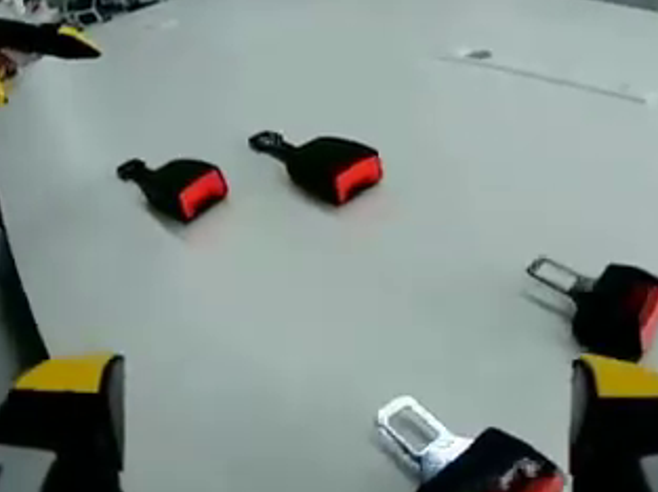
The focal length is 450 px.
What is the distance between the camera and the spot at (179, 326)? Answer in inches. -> ~10.3 in
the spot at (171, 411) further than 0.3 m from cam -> no
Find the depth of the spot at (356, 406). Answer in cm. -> ~21.1 cm
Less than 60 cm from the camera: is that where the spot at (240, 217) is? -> yes
